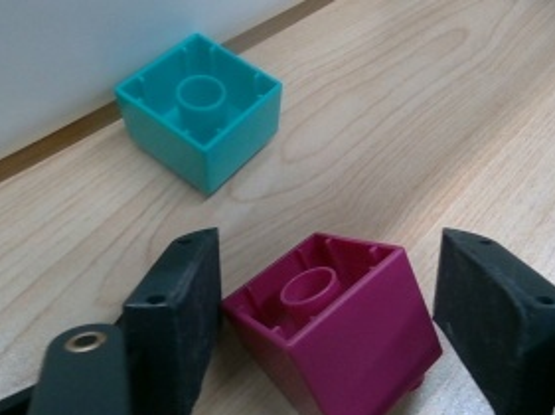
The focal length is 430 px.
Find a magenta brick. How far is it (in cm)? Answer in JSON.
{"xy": [334, 331], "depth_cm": 8.0}
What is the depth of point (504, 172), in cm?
14.1
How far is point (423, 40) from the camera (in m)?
0.170
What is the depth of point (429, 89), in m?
0.156
